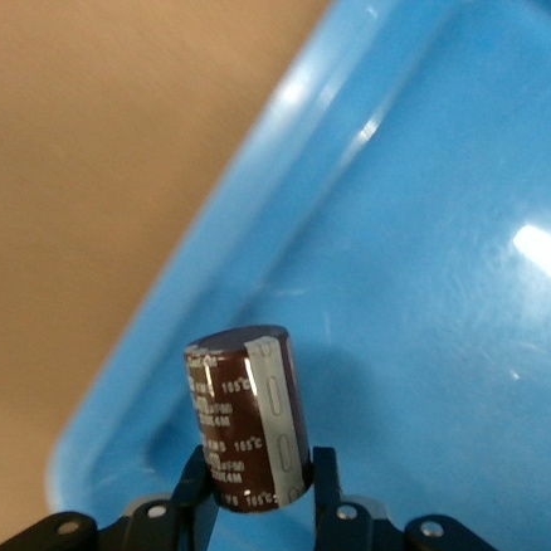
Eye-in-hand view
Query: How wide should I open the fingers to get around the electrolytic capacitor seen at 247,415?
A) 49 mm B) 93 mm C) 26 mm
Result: C
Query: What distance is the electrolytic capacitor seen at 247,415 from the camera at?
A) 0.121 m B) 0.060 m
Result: A
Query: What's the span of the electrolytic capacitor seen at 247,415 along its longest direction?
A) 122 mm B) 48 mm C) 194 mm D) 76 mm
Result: B
